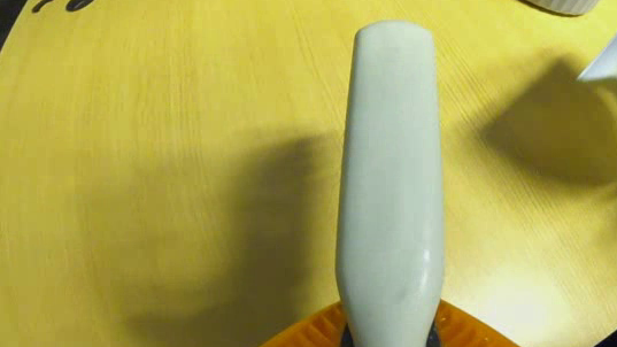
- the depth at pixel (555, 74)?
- 35.9 cm
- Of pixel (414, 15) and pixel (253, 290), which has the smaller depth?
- pixel (253, 290)
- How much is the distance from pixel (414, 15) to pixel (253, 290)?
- 39.9 cm
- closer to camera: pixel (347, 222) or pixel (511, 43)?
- pixel (347, 222)
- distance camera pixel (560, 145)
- 31.9 cm
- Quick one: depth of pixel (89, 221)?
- 31.9 cm
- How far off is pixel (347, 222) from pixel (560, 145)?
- 32.3 cm
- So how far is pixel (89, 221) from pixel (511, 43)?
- 53.7 cm
